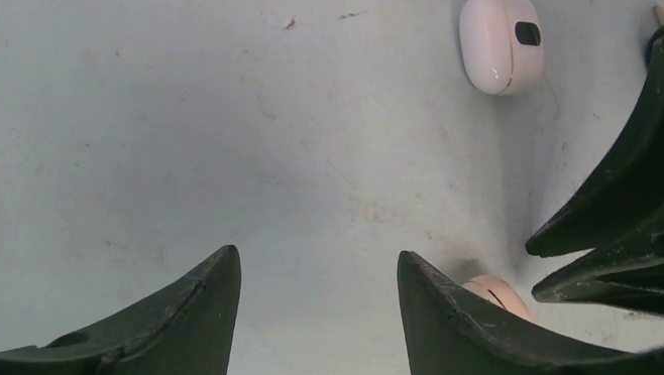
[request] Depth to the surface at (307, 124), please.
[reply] Estimated at 19.5 centimeters.
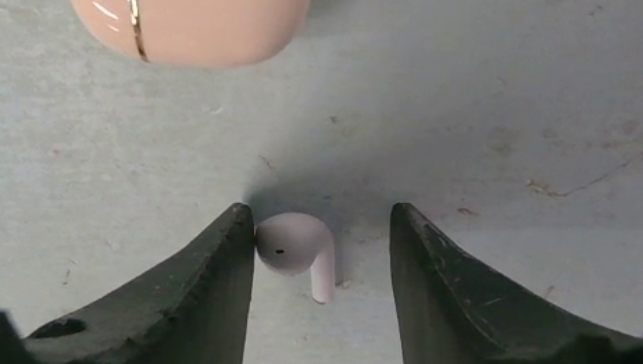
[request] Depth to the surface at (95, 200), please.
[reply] Estimated at 15.2 centimeters.
